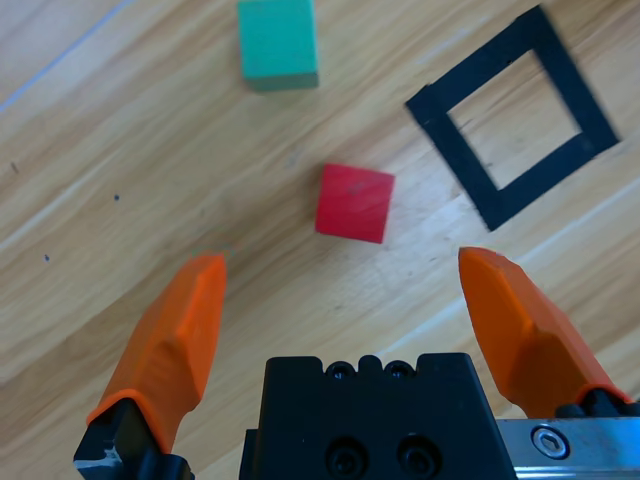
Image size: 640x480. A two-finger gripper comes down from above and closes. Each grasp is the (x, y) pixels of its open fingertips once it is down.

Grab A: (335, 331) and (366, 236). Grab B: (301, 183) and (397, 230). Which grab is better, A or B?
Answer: B

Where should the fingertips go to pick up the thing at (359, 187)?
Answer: [[302, 193], [398, 209]]

